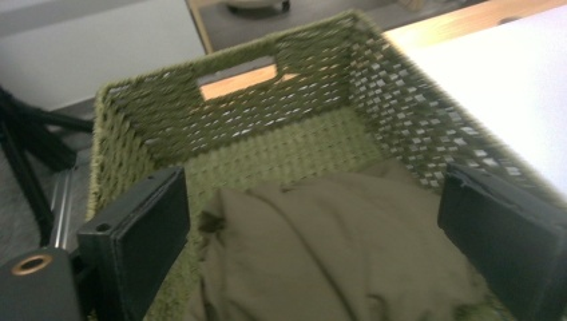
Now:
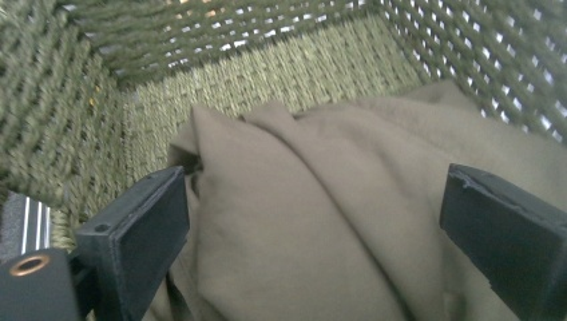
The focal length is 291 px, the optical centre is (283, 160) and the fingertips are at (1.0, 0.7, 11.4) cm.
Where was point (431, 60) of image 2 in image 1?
[388, 141]
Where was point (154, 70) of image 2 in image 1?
[181, 153]
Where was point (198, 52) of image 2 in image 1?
[215, 139]
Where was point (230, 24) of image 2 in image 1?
[239, 119]
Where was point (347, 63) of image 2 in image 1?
[326, 144]
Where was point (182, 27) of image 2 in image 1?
[205, 123]
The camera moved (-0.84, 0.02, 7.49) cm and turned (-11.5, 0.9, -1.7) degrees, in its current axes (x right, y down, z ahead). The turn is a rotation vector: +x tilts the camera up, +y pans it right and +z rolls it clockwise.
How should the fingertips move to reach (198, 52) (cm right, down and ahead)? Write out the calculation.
In image 1: (215, 139)
Lens distortion: small
With the camera's turn undone = (215, 139) rotated by (11.5, -0.9, 1.7) degrees = (209, 76)
Shift in y = 76 - 52 = 24 px
Pixels from centre = 76 - 160 = -84 px
Depth = (focal length * move down - pixels from centre * move ahead) / shift = (291 * 0.02 - (-84) * 7.49) / 24 = (5.82 - (-629.16)) / 24 = 634.98 / 24 = 26.5 cm
Right of the camera = (x - centre x) * depth / focal length = (198 - 283) * 26.5 / 291 = -7.7 cm
Down from the camera = (y - centre y) * depth / focal length = (52 - 160) * 26.5 / 291 = -9.8 cm
Offset = (right, down, depth) - fingertips = (-7.7, -9.8, 26.5) - (1.0, 0.7, 11.4) = (-8.7, -10.5, 15.1) cm
Between the fingers? no
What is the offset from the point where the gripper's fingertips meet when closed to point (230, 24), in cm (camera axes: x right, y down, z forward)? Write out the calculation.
In image 1: (239, 119)
Lens distortion: small
With the camera's turn undone = (239, 119) rotated by (11.5, -0.9, 1.7) degrees = (234, 55)
Shift in y = 55 - 24 = 31 px
Pixels from centre = 55 - 160 = -105 px
Depth = (focal length * move down - pixels from centre * move ahead) / shift = (291 * 0.02 - (-105) * 7.49) / 31 = (5.82 - (-786.45)) / 31 = 792.27 / 31 = 25.6 cm
Right of the camera = (x - centre x) * depth / focal length = (230 - 283) * 25.6 / 291 = -4.7 cm
Down from the camera = (y - centre y) * depth / focal length = (24 - 160) * 25.6 / 291 = -12.0 cm
Offset = (right, down, depth) - fingertips = (-4.7, -12.0, 25.6) - (1.0, 0.7, 11.4) = (-5.7, -12.7, 14.2) cm
Between the fingers? no
